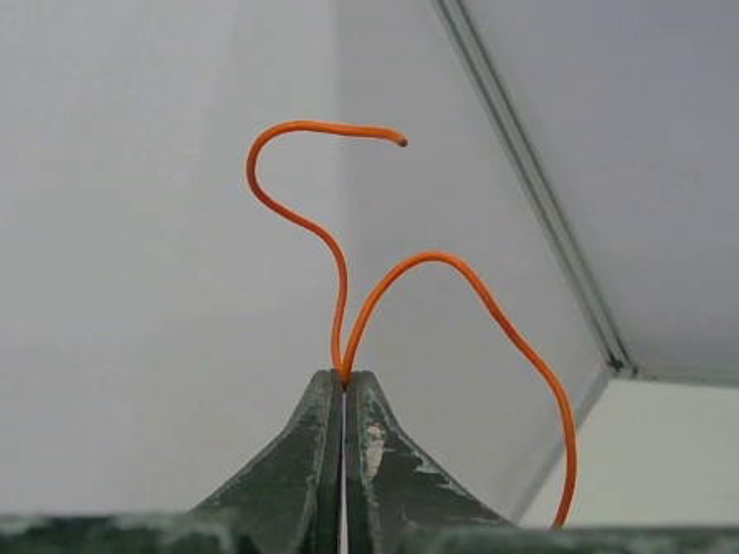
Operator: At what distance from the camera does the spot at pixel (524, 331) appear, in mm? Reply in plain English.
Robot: The z-distance from the camera to the spot at pixel (524, 331) is 1004 mm.
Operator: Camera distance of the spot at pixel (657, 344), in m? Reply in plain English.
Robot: Looking through the camera, the spot at pixel (657, 344) is about 1.070 m away.
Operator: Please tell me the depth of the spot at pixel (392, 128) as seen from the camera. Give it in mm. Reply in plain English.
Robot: The estimated depth of the spot at pixel (392, 128) from the camera is 868 mm.
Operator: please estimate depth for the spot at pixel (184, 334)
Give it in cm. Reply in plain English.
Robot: The spot at pixel (184, 334) appears at a camera distance of 68.2 cm.
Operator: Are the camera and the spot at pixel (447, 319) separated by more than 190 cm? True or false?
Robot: false
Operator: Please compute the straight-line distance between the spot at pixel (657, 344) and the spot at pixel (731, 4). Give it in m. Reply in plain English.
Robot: Measured in 3D, the distance from the spot at pixel (657, 344) to the spot at pixel (731, 4) is 0.508 m.
